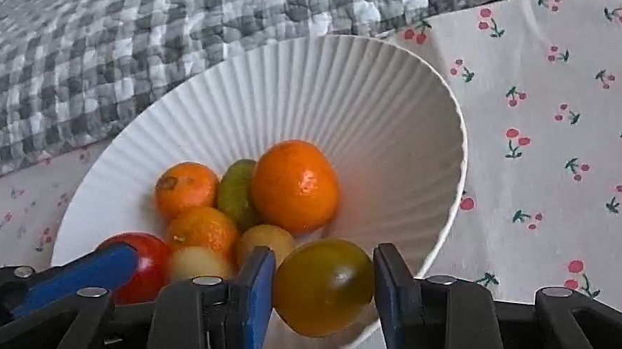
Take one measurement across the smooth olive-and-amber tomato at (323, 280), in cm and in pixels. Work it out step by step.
Physical span ≈ 2.6 cm
Edge pixels: (323, 239), (323, 338)
Span in pixels = 338 - 239 = 99 px
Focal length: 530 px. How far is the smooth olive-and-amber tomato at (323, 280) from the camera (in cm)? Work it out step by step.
Distance from the camera = focal length × physical span / span in pixels = 530 × 2.6 / 99 = 13.9 cm
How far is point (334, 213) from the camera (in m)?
0.247
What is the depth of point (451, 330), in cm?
7.8
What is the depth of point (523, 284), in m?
0.193
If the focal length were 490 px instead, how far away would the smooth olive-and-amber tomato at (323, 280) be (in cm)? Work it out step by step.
Distance from the camera = focal length × physical span / span in pixels = 490 × 2.6 / 99 = 12.9 cm
